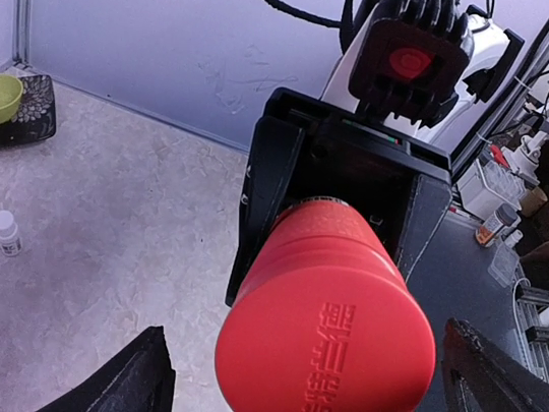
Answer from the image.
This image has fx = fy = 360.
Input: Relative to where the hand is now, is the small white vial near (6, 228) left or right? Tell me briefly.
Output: That's left.
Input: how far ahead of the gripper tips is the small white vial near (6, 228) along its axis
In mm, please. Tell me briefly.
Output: 194 millimetres from the fingertips.
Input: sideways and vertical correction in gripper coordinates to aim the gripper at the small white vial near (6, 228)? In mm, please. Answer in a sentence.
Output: The gripper should go 347 millimetres to the left and 115 millimetres down.
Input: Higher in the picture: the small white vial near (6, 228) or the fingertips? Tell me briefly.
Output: In the picture, the small white vial near (6, 228) appears higher than the fingertips.
